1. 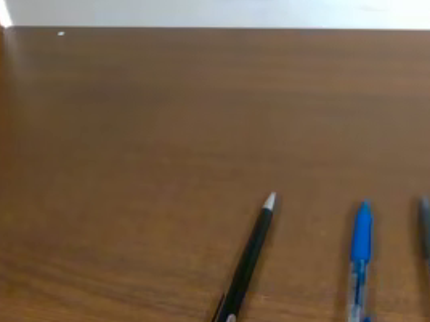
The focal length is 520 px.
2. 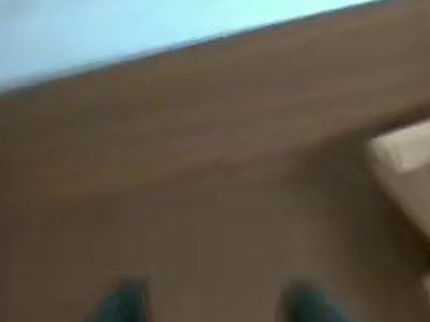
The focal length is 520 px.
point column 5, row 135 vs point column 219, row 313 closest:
Point column 219, row 313
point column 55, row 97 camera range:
0.597 metres
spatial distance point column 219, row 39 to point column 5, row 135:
0.264 metres
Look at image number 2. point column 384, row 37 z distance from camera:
0.560 metres
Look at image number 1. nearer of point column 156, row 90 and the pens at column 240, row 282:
The pens at column 240, row 282
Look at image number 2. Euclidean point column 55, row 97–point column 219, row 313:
0.304 metres
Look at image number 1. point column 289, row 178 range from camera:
0.396 metres
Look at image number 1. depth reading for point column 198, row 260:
0.342 metres
